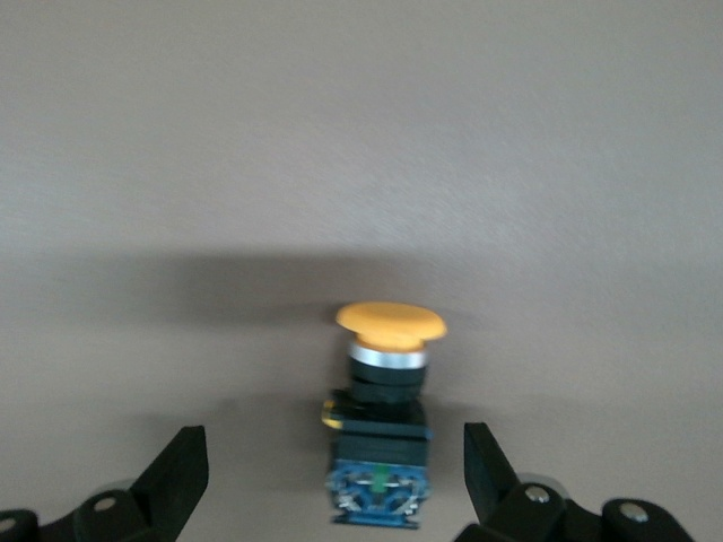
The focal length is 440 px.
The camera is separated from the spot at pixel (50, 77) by 171mm.
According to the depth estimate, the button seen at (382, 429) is 156mm from the camera.
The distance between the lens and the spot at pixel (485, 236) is 178mm.
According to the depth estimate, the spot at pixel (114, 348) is 178mm from the camera.
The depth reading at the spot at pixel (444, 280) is 179mm.
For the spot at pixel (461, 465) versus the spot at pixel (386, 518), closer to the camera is the spot at pixel (386, 518).
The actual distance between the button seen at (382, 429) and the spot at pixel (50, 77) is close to 187mm.
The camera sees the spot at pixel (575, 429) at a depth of 183mm.
